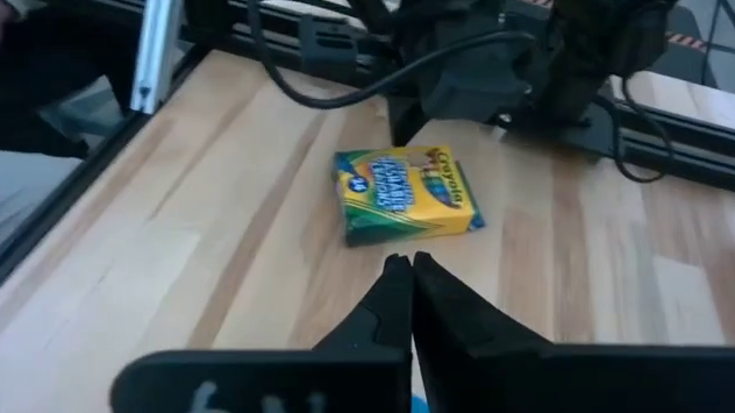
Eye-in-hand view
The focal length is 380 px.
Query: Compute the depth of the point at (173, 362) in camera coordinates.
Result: About 1.4 inches from the camera.
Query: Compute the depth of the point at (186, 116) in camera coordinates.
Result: About 13.9 inches from the camera.
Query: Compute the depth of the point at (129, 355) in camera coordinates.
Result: About 9.0 inches from the camera.
